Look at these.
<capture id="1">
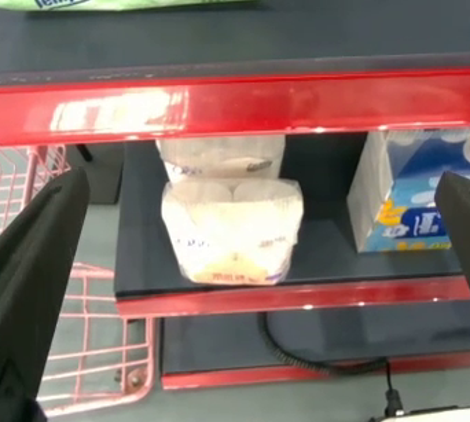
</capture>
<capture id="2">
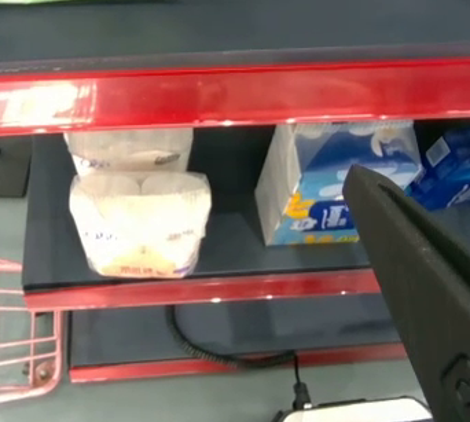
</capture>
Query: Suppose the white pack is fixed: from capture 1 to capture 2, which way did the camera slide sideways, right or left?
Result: right
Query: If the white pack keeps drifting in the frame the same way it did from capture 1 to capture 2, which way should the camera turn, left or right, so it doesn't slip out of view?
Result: left
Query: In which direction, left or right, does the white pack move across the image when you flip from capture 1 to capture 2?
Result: left
